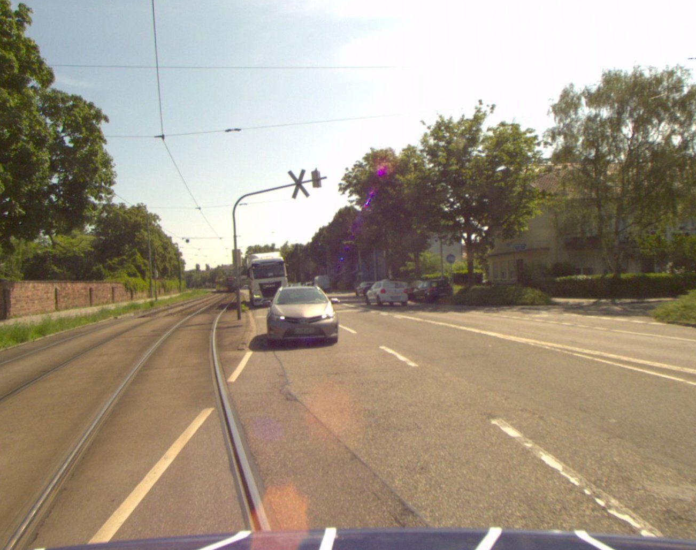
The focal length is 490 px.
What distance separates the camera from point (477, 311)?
74.4 ft

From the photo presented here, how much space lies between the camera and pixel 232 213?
19.4m

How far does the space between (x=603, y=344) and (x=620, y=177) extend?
19.4 m

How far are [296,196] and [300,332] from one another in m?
10.7

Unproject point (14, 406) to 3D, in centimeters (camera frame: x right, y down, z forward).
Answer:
(-493, 193, 695)

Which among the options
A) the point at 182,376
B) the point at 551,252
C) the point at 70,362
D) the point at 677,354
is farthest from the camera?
the point at 551,252

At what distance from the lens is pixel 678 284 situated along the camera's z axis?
28.0 m

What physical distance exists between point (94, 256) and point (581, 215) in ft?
229

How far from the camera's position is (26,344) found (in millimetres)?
14048

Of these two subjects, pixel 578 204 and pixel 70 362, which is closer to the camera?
pixel 70 362

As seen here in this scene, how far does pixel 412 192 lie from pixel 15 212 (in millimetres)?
21647

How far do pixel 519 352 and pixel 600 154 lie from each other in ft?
74.8

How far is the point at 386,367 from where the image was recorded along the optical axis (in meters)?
9.34

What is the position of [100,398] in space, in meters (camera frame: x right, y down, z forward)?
(-3.80, 1.89, 7.25)

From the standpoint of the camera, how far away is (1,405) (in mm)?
7051

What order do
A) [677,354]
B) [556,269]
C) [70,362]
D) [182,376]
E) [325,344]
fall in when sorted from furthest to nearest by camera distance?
[556,269]
[325,344]
[70,362]
[677,354]
[182,376]

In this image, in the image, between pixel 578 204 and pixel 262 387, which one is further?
pixel 578 204

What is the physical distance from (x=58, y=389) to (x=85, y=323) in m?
13.6

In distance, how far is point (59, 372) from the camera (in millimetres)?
10183

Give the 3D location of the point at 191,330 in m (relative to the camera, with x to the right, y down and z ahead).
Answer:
(-5.62, 2.01, 17.17)

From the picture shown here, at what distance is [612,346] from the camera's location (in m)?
10.9

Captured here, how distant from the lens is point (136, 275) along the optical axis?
58.5 m

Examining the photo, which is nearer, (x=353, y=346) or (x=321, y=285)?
(x=353, y=346)
